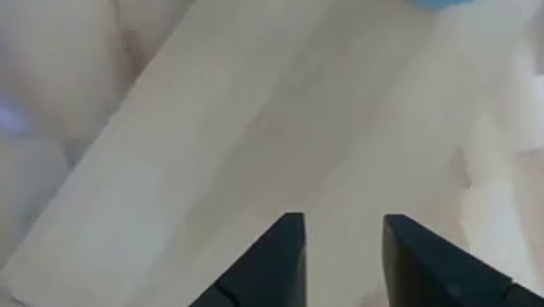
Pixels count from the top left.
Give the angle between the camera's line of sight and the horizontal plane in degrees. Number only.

83

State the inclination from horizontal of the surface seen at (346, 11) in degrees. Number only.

0

